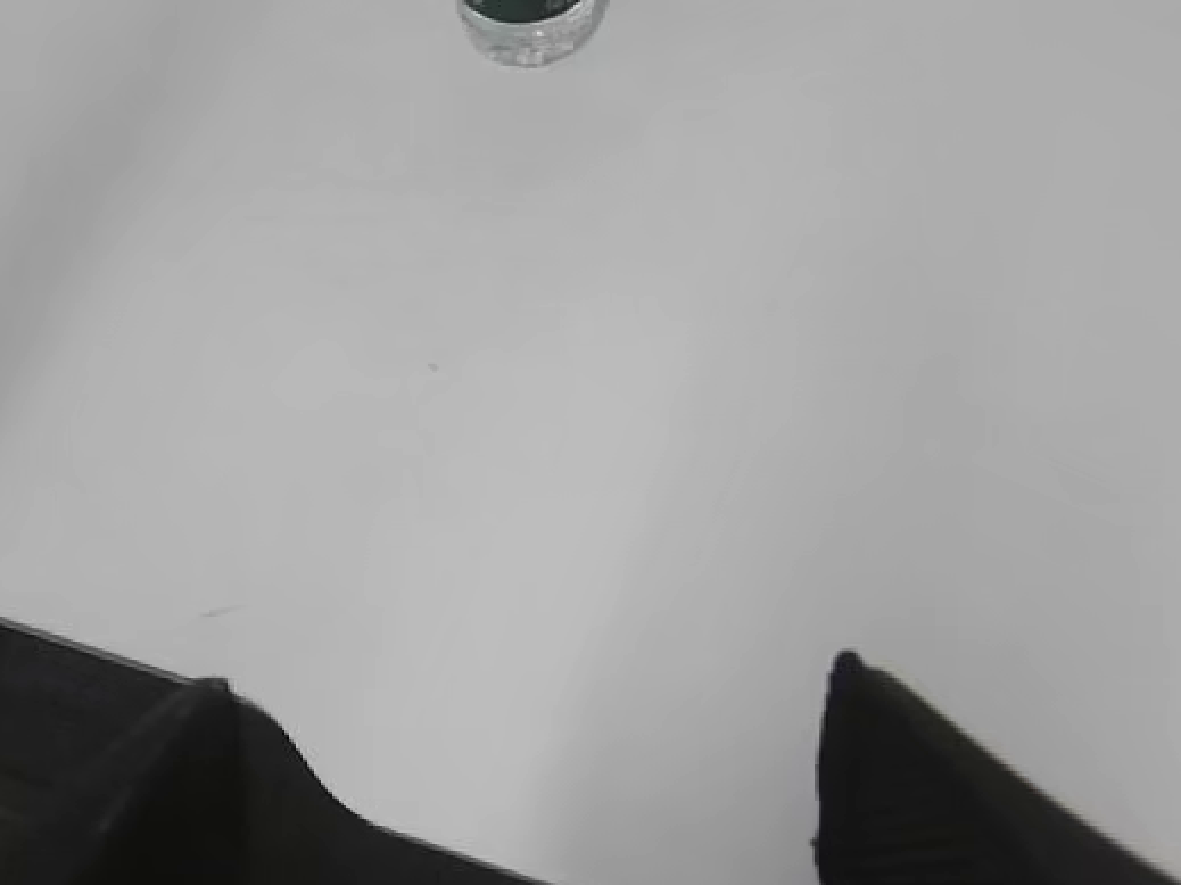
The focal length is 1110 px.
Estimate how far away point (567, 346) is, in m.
0.421
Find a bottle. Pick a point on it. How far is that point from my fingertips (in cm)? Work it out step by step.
Where the fingertips would meet: at (531, 739), depth ≈ 12.1 cm
Bottle: at (524, 35), depth ≈ 47.1 cm
Ahead = object depth − fingertip depth = 47.1 − 12.1 = 35.0 cm
Right of the fingertips ≈ -0.6 cm
Down from the fingertips ≈ -22.3 cm
Total distance = √(ahead² + right² + down²) = √(35.0² + (-0.6)² + (-22.3)²) = 41.5 cm
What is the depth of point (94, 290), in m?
0.441
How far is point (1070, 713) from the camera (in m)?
0.353
